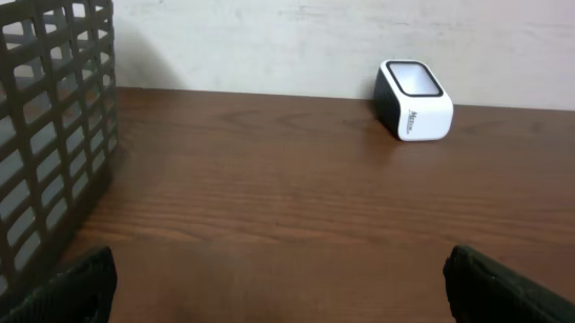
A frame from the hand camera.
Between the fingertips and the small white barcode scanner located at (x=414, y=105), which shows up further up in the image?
the small white barcode scanner located at (x=414, y=105)
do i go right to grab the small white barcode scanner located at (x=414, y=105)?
yes
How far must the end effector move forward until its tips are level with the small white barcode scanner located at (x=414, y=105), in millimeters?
382 mm
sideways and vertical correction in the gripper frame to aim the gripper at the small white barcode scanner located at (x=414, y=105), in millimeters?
191 mm to the right, 88 mm down
